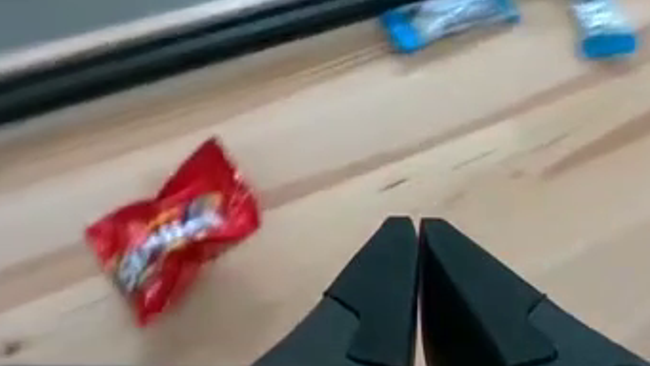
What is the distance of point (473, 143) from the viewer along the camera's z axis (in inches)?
14.07

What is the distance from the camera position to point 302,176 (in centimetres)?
33.7

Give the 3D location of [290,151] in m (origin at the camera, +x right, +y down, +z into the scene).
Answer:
(-0.018, -0.018, 0.342)

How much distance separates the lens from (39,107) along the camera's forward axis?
333mm

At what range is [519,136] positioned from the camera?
0.363 meters

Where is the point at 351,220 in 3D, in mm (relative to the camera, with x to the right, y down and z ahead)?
(15, 19, 329)

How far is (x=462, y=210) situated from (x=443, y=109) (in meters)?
0.065

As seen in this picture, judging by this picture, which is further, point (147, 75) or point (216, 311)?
point (147, 75)

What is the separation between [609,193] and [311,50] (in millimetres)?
196

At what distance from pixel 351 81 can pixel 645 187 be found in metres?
0.187

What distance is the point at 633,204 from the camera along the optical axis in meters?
0.351

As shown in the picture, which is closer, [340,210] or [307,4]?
[340,210]

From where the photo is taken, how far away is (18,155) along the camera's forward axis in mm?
325

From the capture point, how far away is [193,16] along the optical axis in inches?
13.90

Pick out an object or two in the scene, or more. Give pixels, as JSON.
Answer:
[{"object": "crinkled red packet", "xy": [174, 229]}]

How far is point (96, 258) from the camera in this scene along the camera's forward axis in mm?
306

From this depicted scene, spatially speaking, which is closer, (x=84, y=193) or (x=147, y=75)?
(x=84, y=193)
